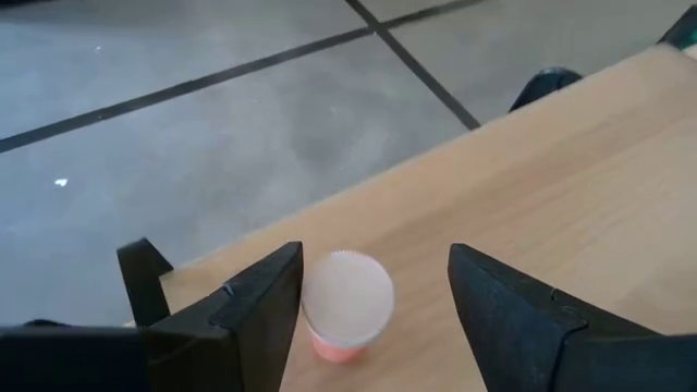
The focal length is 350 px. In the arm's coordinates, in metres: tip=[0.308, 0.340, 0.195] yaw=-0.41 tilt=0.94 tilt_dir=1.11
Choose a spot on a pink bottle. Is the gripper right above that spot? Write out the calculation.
Pink bottle: pixel (346, 305)
Where the gripper would land: (383, 260)
Error right in the picture ~ -0.012 m
Error up in the picture ~ -0.015 m
Picture right, in the arm's axes = (cos(yaw), sin(yaw)) = (cos(-0.41), sin(-0.41)) = (0.917, -0.399)
Picture up, in the arm's axes = (-sin(yaw), cos(yaw)) = (0.399, 0.917)
Move = error right * picture right + error up * picture up = -0.012 * (0.917, -0.399) + (-0.015) * (0.399, 0.917) = (-0.017, -0.009) m
Target = tip + move = (0.308, 0.340) + (-0.017, -0.009) = (0.291, 0.331) m
Length of the move = sqrt((-0.017)**2 + (-0.009)**2) = 0.019 m
Lined up (within 0.02 m)? 0.019 < 0.02, so yes
